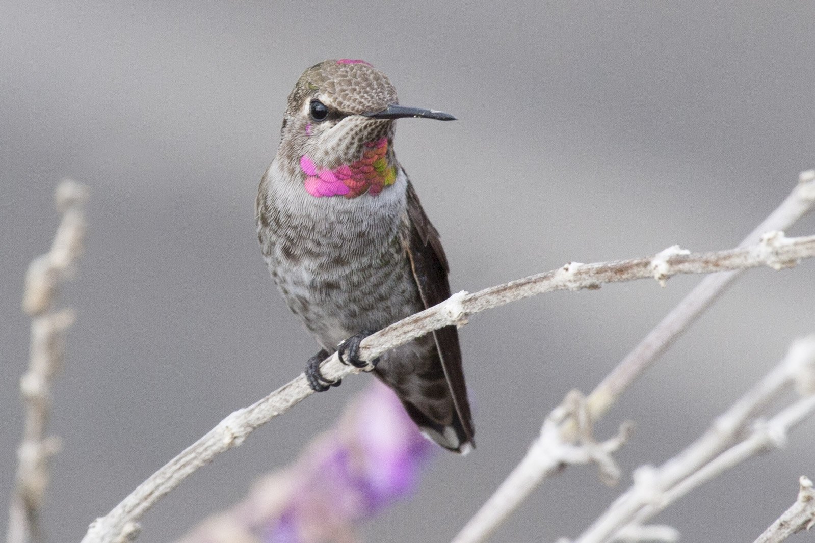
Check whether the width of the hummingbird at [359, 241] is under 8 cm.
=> yes
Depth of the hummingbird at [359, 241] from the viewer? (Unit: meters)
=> around 0.292 m
